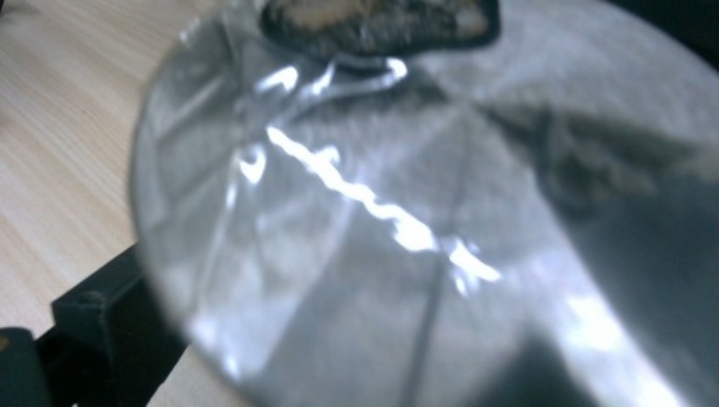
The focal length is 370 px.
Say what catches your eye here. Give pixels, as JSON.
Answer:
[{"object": "foil-topped cup", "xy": [424, 221]}]

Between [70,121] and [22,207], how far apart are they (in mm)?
53

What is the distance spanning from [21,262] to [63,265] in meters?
0.016

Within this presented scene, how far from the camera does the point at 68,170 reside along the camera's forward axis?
0.179 meters

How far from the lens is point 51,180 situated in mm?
176

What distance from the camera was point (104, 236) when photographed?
16.3 centimetres

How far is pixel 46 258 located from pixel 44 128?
0.255 feet

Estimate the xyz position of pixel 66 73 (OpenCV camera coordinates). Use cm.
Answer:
(-16.8, -7.4, 21.0)

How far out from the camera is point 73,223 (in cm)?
16.6

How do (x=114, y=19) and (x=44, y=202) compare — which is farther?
(x=114, y=19)

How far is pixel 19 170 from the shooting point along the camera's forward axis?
6.94 inches

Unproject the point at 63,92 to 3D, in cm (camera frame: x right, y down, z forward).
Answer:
(-16.4, -6.2, 20.3)

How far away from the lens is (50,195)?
0.172 metres

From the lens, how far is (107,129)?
0.193 m

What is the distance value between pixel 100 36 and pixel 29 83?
4.9 centimetres

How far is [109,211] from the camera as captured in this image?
17.0cm
